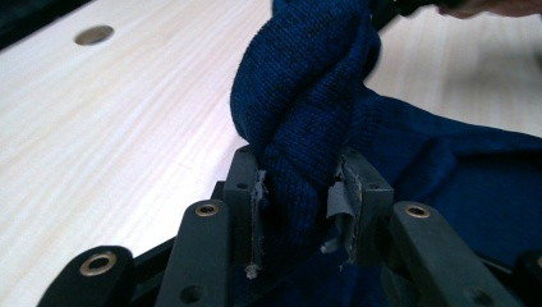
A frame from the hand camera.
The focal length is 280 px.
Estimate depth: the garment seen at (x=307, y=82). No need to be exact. 0.09 m
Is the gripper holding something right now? Yes, it is.
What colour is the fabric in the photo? Dark navy blue
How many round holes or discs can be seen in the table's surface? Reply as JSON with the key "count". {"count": 1}
